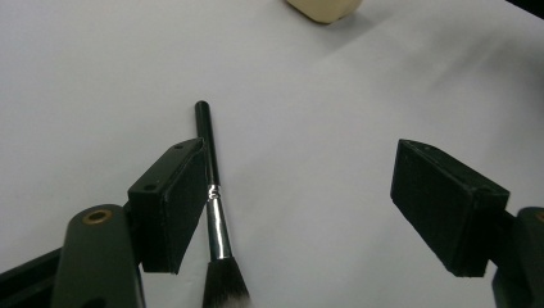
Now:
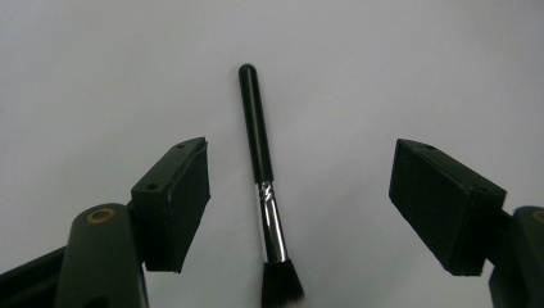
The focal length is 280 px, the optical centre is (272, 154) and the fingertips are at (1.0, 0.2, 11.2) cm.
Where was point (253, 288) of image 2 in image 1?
[195, 295]
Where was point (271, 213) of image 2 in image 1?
[213, 211]
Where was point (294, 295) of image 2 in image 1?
[236, 291]
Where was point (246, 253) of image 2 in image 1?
[191, 259]
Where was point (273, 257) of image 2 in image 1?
[216, 253]
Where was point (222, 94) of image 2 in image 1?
[179, 121]
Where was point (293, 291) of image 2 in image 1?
[234, 286]
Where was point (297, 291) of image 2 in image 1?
[239, 288]
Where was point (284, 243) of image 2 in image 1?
[227, 240]
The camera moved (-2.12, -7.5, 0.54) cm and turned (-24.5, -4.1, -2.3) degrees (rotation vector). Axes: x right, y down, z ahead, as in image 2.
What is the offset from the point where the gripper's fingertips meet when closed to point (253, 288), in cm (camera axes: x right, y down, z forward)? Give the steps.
Match in image 1: (195, 295)
Lens distortion: small
Corrected for the turn = (195, 295) rotated by (24.5, 4.1, 2.3) degrees = (221, 161)
Disparity in y = 161 - 288 = -127 px
Pixels from centre = 161 - 154 = 7 px
Depth = (focal length · move down - pixels from centre · move ahead) / disparity = (280 · (-7.5) - 7 · 0.54) / (-127) = (-2100 - 3.78) / (-127) = -2103.78 / (-127) = 16.6 cm
Right of the camera = (x - centre x) · depth / focal length = (253 - 272) · 16.6 / 280 = -1.1 cm
Down from the camera = (y - centre y) · depth / focal length = (288 - 154) · 16.6 / 280 = 7.9 cm
From the fingertips = (right, down, depth) - fingertips = (-1.1, 7.9, 16.6) - (1.0, 0.2, 11.2) = (-2.1, 7.7, 5.4) cm
Between the fingers? no
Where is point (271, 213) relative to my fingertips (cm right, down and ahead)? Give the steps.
Match in image 1: (213, 211)
Lens distortion: small
Corrected for the turn = (213, 211) rotated by (24.5, 4.1, 2.3) degrees = (234, 87)
Disparity in y = 87 - 213 = -126 px
Pixels from centre = 87 - 154 = -67 px
Depth = (focal length · move down - pixels from centre · move ahead) / disparity = (280 · (-7.5) - (-67) · 0.54) / (-126) = (-2100 - (-36.18)) / (-126) = -2063.82 / (-126) = 16.4 cm
Right of the camera = (x - centre x) · depth / focal length = (271 - 272) · 16.4 / 280 = -0.1 cm
Down from the camera = (y - centre y) · depth / focal length = (213 - 154) · 16.4 / 280 = 3.5 cm
From the fingertips = (right, down, depth) - fingertips = (-0.1, 3.5, 16.4) - (1.0, 0.2, 11.2) = (-1.1, 3.3, 5.2) cm
Between the fingers? no
